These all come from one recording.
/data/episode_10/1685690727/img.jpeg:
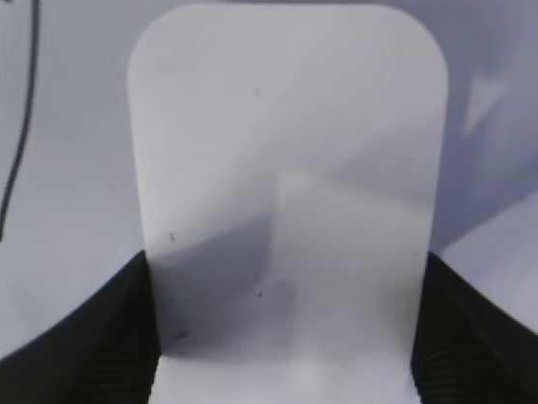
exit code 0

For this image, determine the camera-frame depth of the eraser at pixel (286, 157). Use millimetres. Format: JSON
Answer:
{"estimate_mm": 98}
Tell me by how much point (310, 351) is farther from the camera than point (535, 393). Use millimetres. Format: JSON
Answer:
{"estimate_mm": 55}
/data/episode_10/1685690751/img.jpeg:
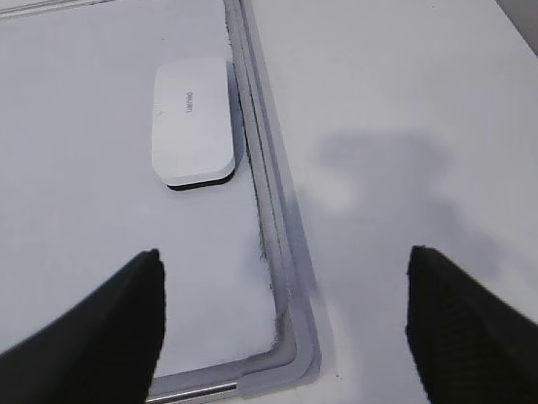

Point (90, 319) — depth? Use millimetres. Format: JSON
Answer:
{"estimate_mm": 89}
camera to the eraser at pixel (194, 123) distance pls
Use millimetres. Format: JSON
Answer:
{"estimate_mm": 376}
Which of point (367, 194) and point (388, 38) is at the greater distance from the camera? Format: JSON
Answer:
{"estimate": "point (388, 38)"}
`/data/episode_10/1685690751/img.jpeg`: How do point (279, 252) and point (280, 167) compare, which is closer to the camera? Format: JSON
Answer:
{"estimate": "point (279, 252)"}
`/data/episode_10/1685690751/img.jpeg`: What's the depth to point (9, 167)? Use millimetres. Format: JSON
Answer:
{"estimate_mm": 404}
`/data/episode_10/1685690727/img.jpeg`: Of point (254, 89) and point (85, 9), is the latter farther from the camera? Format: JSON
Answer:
{"estimate": true}
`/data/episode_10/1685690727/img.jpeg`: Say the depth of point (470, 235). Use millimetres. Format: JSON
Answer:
{"estimate_mm": 150}
